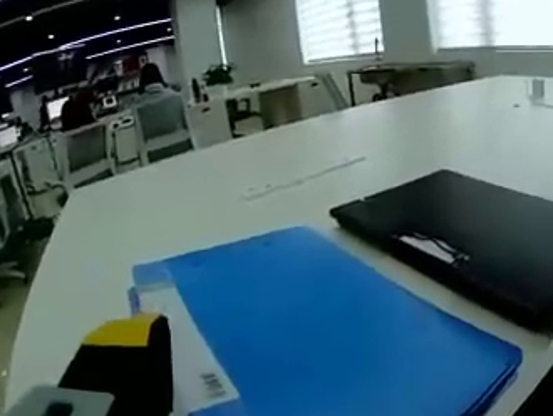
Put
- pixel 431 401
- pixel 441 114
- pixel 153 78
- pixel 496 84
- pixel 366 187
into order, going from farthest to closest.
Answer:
pixel 153 78 → pixel 496 84 → pixel 441 114 → pixel 366 187 → pixel 431 401

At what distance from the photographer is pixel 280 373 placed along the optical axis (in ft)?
0.79

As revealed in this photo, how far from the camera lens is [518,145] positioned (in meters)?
0.64

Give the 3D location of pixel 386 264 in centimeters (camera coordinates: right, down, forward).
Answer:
(12.5, 6.8, 39.8)

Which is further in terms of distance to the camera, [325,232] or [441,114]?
[441,114]

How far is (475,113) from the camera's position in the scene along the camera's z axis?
38.03 inches

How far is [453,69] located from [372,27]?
4.516 feet

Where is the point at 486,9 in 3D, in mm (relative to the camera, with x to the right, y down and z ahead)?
(1558, -1527, 2057)

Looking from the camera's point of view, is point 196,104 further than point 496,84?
Yes

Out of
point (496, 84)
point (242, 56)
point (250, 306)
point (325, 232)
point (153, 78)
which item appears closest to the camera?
point (250, 306)

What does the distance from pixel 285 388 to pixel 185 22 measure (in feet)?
21.83

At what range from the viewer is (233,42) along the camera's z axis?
674.7cm

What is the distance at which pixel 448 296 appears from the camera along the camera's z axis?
1.037 feet

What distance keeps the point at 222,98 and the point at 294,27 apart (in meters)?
2.27

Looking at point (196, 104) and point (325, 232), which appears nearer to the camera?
point (325, 232)

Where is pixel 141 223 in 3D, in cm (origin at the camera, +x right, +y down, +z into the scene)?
(-27.6, 3.9, 68.6)

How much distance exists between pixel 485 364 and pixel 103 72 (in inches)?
284.17

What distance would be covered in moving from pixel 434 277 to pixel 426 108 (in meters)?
0.99

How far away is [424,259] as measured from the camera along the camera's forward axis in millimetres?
356

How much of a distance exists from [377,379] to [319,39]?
483.3 cm

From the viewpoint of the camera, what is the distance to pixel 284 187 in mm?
713

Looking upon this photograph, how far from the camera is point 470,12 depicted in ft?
7.25

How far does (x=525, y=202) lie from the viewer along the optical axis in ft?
1.33
